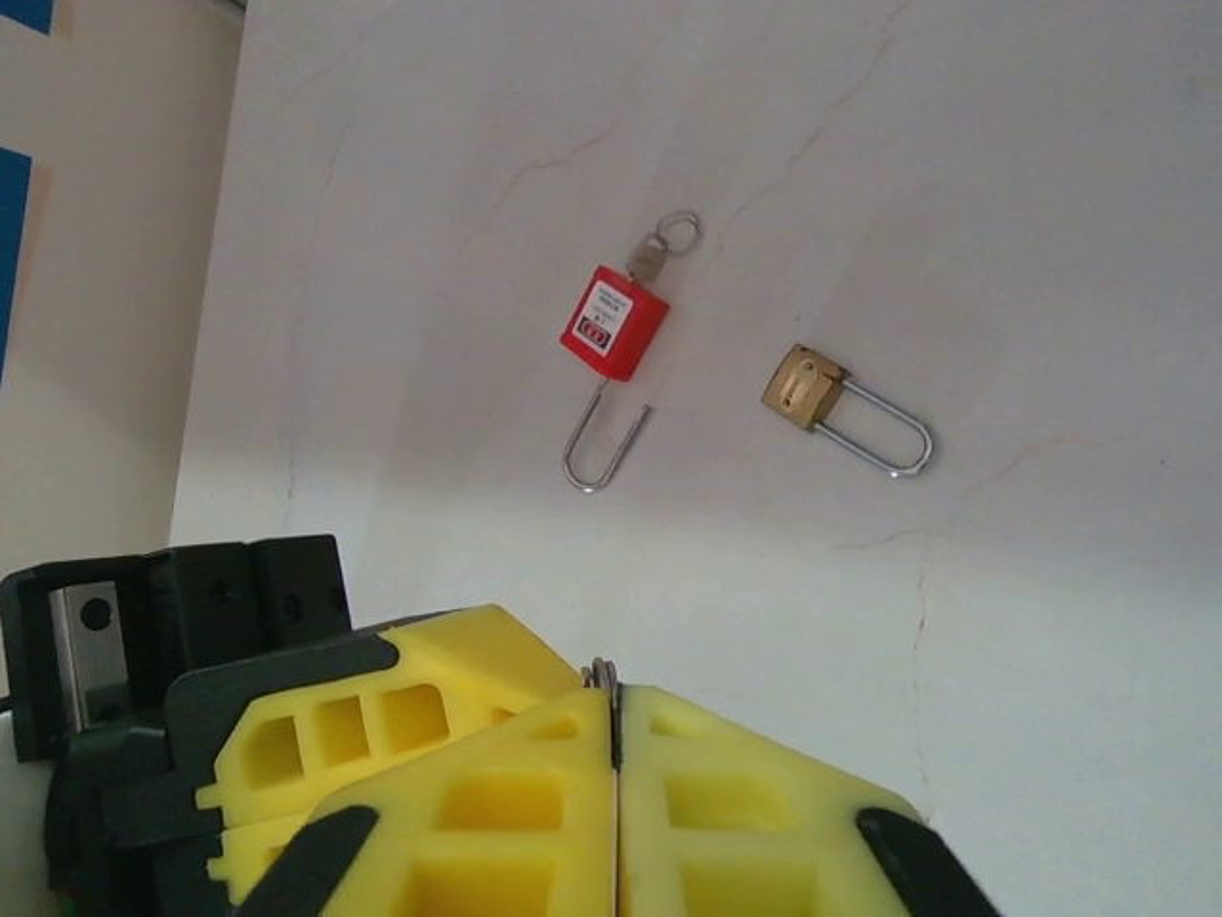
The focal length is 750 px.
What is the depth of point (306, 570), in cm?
17.8
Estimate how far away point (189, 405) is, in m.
0.689
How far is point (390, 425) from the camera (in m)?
0.499
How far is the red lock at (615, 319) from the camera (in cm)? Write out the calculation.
True size: about 4.5 cm
Opposite edges: (590, 363), (637, 282)
Size in pixels = sqrt((637 - 590)^2 + (363 - 282)^2) = 94 px
Depth = focal length * true size / size in pixels = 750 * 4.5 / 94 = 35.9 cm
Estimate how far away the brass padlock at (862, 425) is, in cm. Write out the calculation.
True size: about 7.1 cm
Opposite edges: (777, 368), (923, 465)
Size in pixels = sqrt((923 - 777)^2 + (465 - 368)^2) = 175 px
Depth = focal length * true size / size in pixels = 750 * 7.1 / 175 = 30.4 cm
